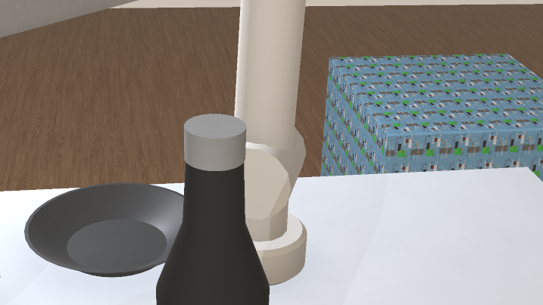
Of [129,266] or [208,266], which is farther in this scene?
[129,266]

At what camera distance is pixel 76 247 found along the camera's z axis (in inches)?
28.18

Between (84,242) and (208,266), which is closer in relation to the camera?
(208,266)

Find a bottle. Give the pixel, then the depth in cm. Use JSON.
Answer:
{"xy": [213, 244], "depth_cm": 40.7}

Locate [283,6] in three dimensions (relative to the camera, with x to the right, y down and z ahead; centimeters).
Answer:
(0.9, -10.5, 59.4)

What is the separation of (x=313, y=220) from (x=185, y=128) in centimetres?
40.5

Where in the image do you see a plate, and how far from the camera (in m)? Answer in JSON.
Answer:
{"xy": [107, 228], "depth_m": 0.747}

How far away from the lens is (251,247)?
42.2 cm

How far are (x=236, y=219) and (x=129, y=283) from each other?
29.6cm

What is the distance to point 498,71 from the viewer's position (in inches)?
88.75

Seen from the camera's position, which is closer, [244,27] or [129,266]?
[244,27]

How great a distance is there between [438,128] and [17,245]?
1312mm

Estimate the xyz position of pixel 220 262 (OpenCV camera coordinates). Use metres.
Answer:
(-0.025, 0.054, 0.408)

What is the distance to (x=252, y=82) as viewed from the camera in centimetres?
62.1

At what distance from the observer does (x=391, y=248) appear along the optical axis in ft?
2.439

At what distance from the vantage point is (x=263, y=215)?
25.75 inches

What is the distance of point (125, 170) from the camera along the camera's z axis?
2.940m

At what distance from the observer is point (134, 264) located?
695 mm
